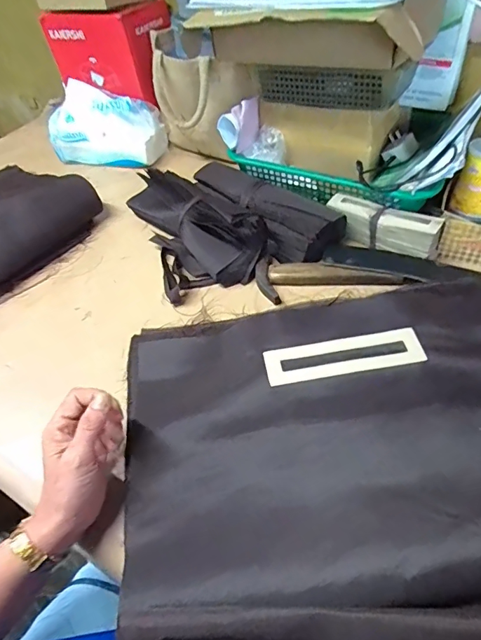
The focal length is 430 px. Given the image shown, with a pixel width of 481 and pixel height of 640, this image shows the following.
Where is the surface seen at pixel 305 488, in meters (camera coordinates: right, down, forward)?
(0.057, 0.148, 0.380)

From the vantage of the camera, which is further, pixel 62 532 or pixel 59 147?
pixel 59 147

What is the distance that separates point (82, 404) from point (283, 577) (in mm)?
221

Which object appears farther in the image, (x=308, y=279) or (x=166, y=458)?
(x=308, y=279)

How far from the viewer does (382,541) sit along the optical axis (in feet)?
1.124

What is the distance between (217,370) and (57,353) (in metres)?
0.233

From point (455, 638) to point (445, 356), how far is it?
0.799ft

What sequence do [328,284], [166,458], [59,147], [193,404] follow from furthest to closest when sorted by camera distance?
[59,147] → [328,284] → [193,404] → [166,458]

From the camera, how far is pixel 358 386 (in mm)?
429

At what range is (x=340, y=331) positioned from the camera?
467mm

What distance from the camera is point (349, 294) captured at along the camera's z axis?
54.6 cm

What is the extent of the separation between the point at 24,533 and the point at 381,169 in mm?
678

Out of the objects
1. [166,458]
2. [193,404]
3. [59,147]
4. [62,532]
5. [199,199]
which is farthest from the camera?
[59,147]

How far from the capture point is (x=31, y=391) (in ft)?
1.747

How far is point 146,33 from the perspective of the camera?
32.70 inches

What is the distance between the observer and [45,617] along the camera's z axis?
0.446 m

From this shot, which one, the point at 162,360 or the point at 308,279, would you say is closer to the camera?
the point at 162,360

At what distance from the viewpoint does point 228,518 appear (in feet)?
1.223

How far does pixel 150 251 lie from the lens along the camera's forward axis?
685 mm

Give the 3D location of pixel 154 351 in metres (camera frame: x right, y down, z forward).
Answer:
(-0.099, 0.036, 0.499)

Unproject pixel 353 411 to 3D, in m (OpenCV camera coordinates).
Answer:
(0.108, 0.088, 0.417)

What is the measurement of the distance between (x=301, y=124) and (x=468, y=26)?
10.62 inches

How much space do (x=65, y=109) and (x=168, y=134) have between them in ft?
0.686
